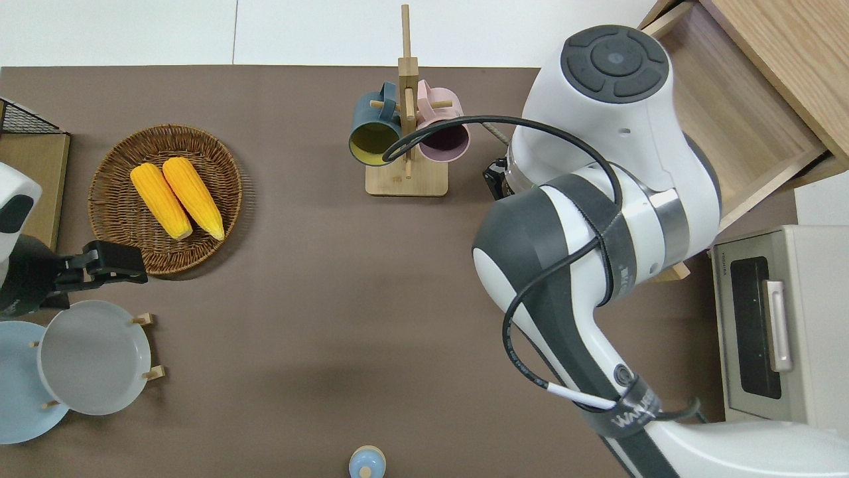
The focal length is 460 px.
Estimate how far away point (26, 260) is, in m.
0.379
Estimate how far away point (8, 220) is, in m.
0.343
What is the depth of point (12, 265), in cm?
36.5
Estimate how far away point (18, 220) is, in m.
0.350
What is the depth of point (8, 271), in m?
0.364
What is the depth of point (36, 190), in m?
0.354
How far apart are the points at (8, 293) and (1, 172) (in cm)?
9.7
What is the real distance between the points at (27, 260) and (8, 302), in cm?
3.5
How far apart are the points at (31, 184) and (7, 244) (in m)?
0.048
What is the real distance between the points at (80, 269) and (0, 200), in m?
0.112
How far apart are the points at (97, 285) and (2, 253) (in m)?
0.116
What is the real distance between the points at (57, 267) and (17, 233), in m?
0.064
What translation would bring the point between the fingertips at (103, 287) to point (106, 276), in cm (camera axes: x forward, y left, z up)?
-5.9, -4.4, 1.7
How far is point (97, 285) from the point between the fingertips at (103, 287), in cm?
7.9
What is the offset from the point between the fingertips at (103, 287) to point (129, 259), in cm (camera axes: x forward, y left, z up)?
-4.9, -6.0, 3.3
